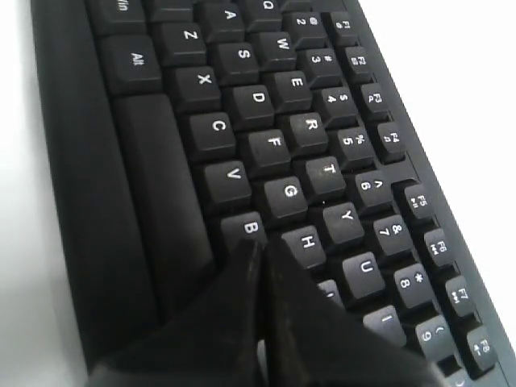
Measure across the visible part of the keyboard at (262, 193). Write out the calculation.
Physical span ≈ 14.9 cm
Endpoints: (55, 193), (442, 193)
Span in the image = 442 - 55 = 387 px
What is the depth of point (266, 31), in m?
0.165
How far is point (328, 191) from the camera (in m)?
0.146
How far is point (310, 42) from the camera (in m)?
0.171
